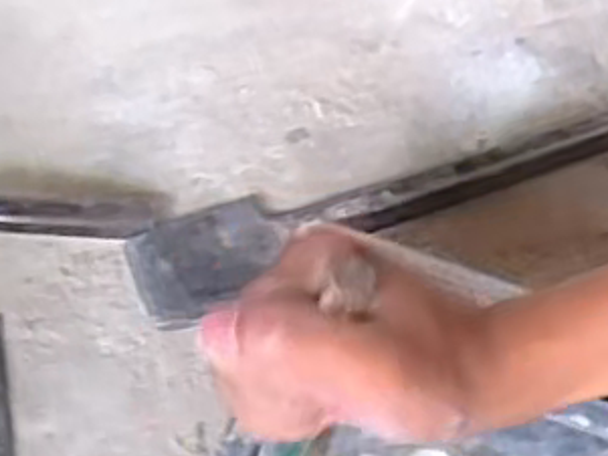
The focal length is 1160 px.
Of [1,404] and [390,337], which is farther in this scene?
[1,404]

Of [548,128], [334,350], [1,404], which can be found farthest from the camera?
[548,128]

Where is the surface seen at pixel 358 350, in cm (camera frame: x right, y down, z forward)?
(1.6, 3.7, 35.8)

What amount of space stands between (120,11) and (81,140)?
109 mm

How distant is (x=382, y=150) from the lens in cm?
75.5

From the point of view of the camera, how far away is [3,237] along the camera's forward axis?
717 mm

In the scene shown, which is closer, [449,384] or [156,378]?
[449,384]

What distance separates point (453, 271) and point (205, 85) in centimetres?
28.3

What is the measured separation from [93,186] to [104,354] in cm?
11.8

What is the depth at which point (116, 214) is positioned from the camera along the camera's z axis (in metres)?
0.704

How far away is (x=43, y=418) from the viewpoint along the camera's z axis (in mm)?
663

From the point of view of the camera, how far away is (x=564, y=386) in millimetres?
391

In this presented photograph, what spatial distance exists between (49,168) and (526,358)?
0.444 meters

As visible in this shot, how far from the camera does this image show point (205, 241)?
2.279 feet

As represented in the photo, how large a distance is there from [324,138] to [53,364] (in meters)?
0.227

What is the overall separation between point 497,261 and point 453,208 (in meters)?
0.041

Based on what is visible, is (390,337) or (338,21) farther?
(338,21)

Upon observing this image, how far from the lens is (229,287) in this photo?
2.195ft

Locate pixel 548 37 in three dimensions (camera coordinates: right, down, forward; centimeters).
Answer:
(16.6, -13.1, 80.7)

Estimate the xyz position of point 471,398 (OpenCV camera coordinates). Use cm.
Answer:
(5.3, 5.5, 38.0)

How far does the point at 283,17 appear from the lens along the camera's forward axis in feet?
2.643

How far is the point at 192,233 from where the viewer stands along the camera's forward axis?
2.296 ft

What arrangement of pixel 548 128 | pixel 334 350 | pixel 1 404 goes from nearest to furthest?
pixel 334 350 < pixel 1 404 < pixel 548 128
